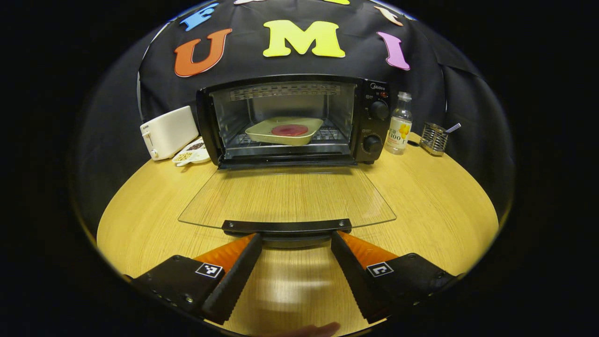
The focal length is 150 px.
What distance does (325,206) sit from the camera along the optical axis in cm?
20.4

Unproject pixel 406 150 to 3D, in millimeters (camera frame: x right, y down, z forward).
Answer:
(315, -68, 345)

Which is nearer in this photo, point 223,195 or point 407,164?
point 223,195

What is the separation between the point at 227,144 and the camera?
0.879ft

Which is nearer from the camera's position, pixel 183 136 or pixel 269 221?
pixel 269 221

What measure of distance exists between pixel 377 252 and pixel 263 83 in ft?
0.843

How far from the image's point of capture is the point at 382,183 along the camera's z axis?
0.783 feet

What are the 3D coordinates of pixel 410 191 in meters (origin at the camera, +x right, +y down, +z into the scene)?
(0.205, 0.041, 0.212)

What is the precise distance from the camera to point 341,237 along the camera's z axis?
0.123 m

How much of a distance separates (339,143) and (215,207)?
245 mm

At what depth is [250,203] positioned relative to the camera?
0.213 metres

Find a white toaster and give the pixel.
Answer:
(168, 131)

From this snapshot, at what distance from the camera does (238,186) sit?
0.249 meters

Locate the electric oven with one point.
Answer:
(289, 122)

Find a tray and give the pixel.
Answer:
(261,133)

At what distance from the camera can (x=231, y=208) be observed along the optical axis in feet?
0.672

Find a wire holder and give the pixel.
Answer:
(435, 138)

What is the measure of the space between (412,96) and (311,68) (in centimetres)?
49.4

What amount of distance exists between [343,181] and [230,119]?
265 millimetres

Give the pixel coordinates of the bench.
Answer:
(435, 206)

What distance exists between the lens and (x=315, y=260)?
0.437ft

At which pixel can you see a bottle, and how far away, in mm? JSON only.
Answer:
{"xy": [399, 123], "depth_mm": 276}

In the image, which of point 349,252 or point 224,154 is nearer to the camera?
point 349,252
